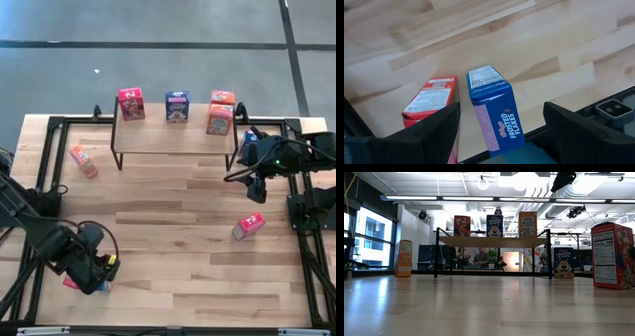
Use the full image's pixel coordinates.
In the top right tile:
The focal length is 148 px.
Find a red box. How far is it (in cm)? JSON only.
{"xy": [430, 98], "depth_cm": 16.1}
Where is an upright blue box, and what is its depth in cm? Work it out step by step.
Pixel: (491, 107)
Opposite edges: (476, 115), (515, 101)
Size in pixels = sqrt((515 - 476)^2 + (115 - 101)^2) = 41 px
Physical size: about 3.9 cm
Depth = focal length * physical size / size in pixels = 148 * 3.9 / 41 = 14.1 cm
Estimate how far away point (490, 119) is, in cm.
14.0
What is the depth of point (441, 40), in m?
0.230
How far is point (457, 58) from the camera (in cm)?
24.2
